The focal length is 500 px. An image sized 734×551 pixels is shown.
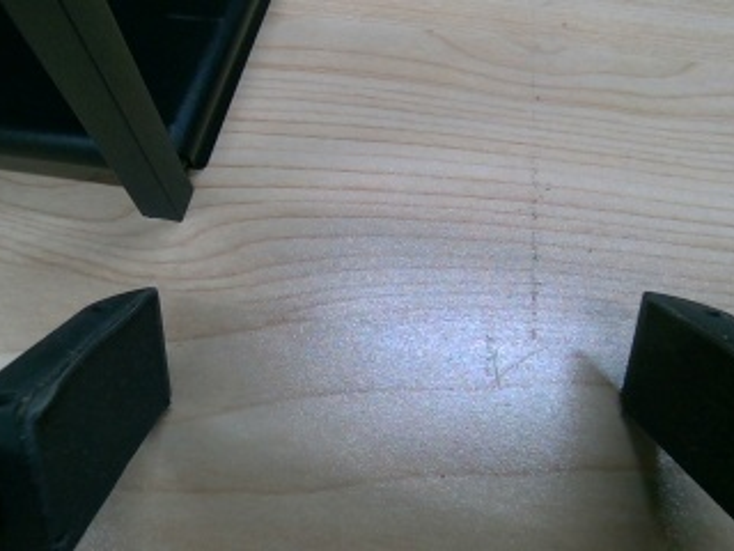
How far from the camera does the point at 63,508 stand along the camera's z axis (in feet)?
0.204

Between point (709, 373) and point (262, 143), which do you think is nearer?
point (709, 373)

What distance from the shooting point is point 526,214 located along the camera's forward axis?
14.9cm

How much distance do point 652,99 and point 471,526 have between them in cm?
15.0

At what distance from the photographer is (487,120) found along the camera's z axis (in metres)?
0.165

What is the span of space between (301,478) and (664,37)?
19.6cm

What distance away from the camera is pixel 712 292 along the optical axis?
140mm

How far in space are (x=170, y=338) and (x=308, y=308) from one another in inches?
1.45

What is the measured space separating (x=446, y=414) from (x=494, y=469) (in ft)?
0.054

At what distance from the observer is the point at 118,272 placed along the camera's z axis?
0.450 feet

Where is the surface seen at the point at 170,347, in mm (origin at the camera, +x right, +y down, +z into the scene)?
(-51, 19, 128)

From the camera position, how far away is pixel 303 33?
0.591ft

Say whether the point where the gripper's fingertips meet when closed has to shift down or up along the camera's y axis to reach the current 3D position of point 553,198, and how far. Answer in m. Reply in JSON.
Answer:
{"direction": "up", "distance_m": 0.030}

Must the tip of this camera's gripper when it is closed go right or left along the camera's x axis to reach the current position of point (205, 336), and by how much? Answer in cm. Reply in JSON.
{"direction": "left", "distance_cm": 4.8}

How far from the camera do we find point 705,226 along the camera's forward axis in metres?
0.150

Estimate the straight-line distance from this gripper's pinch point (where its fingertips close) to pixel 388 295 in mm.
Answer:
24

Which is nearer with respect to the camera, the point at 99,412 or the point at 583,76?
the point at 99,412

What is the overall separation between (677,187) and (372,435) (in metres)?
0.120

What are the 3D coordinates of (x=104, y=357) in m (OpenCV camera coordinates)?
(-0.038, 0.012, 0.071)

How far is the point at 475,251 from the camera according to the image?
0.143 metres

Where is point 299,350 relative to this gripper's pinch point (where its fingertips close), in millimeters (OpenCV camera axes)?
(-23, 13, 17)

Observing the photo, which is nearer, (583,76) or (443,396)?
(443,396)

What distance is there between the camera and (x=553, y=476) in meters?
0.118

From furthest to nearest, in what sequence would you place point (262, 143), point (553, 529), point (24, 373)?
point (262, 143), point (553, 529), point (24, 373)

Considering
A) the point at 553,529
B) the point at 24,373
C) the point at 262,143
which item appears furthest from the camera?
the point at 262,143

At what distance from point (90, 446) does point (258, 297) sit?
2.77 inches

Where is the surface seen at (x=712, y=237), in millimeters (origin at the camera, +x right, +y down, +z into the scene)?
(101, -11, 148)
